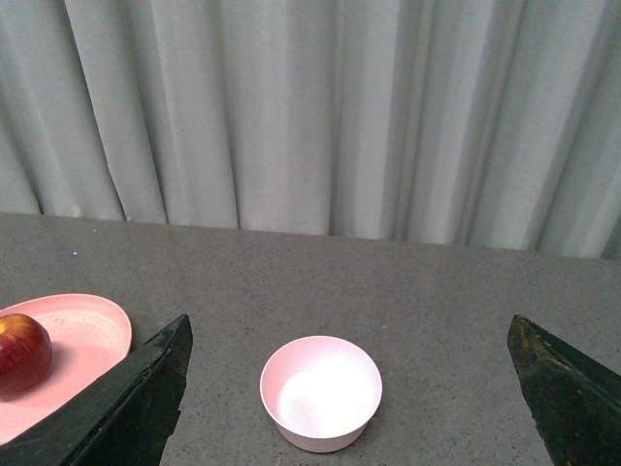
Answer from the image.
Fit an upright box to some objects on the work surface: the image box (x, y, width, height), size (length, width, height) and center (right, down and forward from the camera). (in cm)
1. pink bowl: [260, 336, 122, 116], [12.1, 11.9, 4.1], [1.0, 16.7, 39.8] cm

